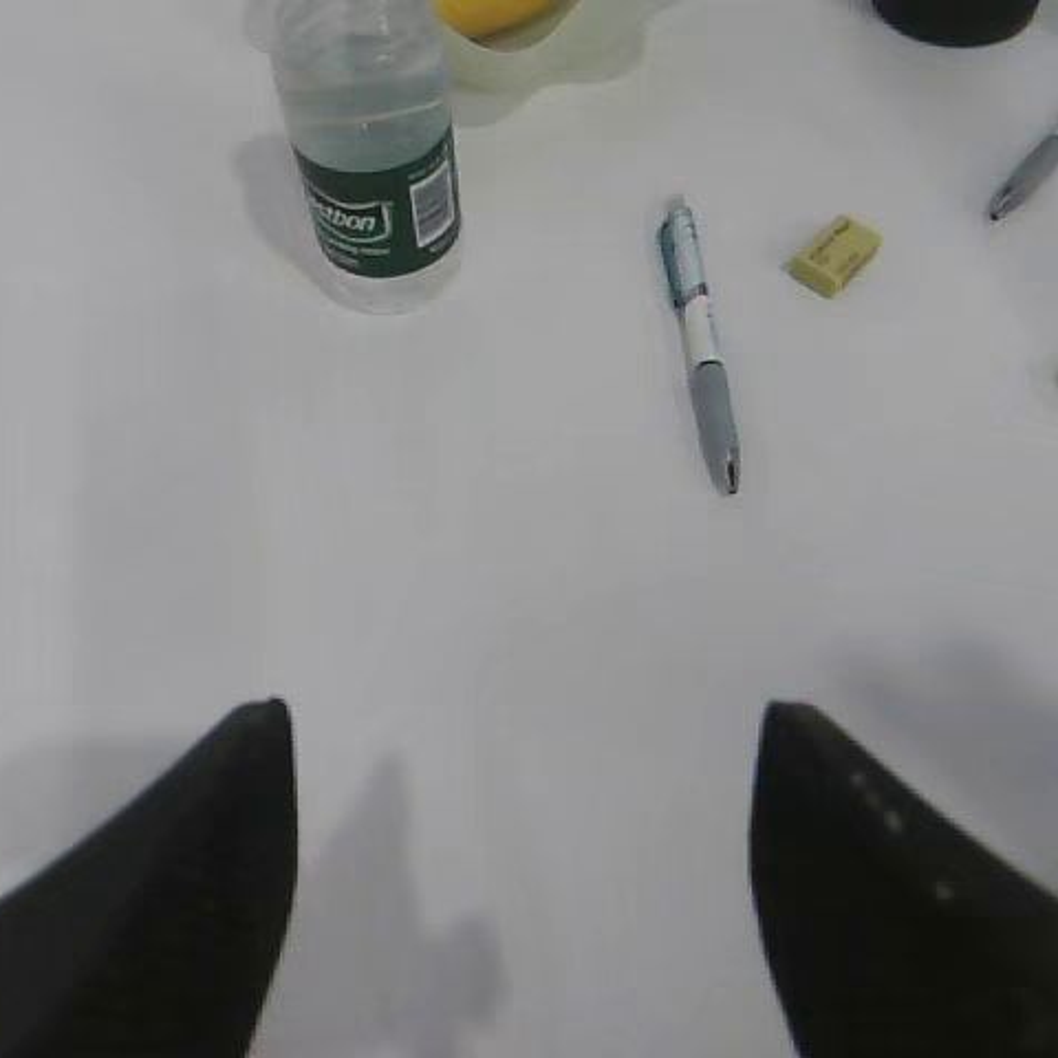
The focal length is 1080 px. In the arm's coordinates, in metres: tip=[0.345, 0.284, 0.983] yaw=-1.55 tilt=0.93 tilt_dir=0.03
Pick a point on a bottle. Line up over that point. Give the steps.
Bottle: at (360, 67)
Spot straight below the gripper: (520, 1014)
Error right in the picture ~ -0.049 m
Error up in the picture ~ 0.262 m
Picture right, in the arm's axes = (cos(yaw), sin(yaw)) = (cos(-1.55), sin(-1.55)) = (0.021, -1.000)
Picture up, in the arm's axes = (-sin(yaw), cos(yaw)) = (1.000, 0.021)
Move = error right * picture right + error up * picture up = -0.049 * (0.021, -1.000) + 0.262 * (1.000, 0.021) = (0.261, 0.055) m
Goal = tip + move = (0.345, 0.284) + (0.261, 0.055) = (0.606, 0.339) m
Length of the move = sqrt(0.261**2 + 0.055**2) = 0.267 m
Lined up before moving (within 0.02 m)? 0.267 >= 0.02, so no
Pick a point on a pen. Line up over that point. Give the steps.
Pen: at (679, 230)
Spot straight below the gripper: (520, 1014)
Error right in the picture ~ 0.067 m
Error up in the picture ~ 0.287 m
Picture right, in the arm's axes = (cos(yaw), sin(yaw)) = (cos(-1.55), sin(-1.55)) = (0.021, -1.000)
Picture up, in the arm's axes = (-sin(yaw), cos(yaw)) = (1.000, 0.021)
Move = error right * picture right + error up * picture up = 0.067 * (0.021, -1.000) + 0.287 * (1.000, 0.021) = (0.288, -0.061) m
Goal = tip + move = (0.345, 0.284) + (0.288, -0.061) = (0.633, 0.223) m
Length of the move = sqrt(0.288**2 + (-0.061)**2) = 0.294 m
Lined up before moving (within 0.02 m)? 0.294 >= 0.02, so no
